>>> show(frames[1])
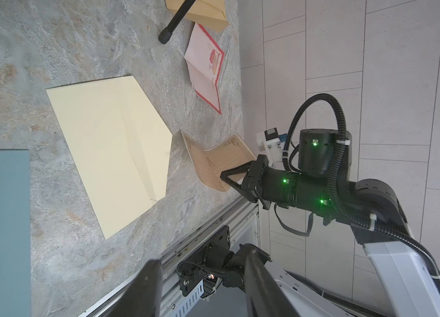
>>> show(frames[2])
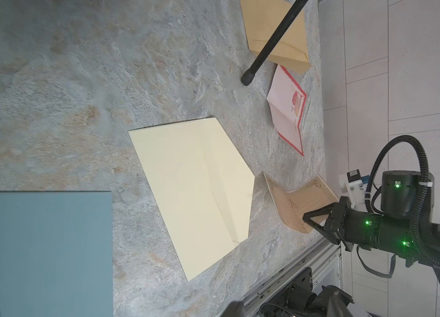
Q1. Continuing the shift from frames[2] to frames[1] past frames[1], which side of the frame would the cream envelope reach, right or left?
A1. left

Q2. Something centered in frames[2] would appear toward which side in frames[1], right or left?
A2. left

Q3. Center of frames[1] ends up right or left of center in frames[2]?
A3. right

